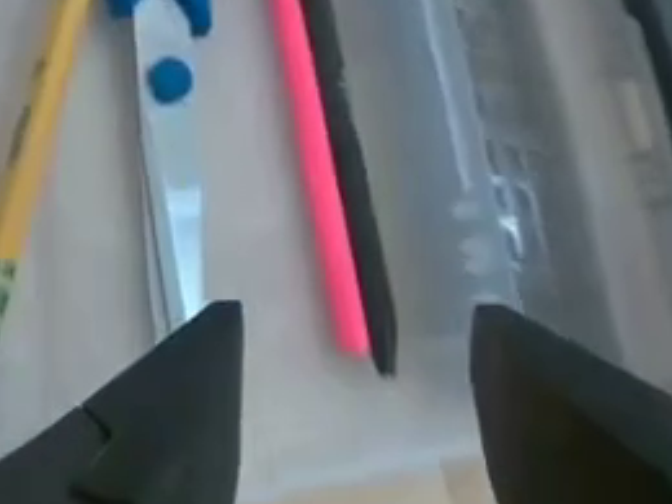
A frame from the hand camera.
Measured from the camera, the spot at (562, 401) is 82 millimetres away.
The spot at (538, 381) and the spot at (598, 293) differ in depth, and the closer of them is the spot at (538, 381).
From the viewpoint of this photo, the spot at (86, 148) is 175 millimetres away.
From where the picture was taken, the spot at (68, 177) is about 171 millimetres away.
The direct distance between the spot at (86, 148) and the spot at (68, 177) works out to 8 millimetres.
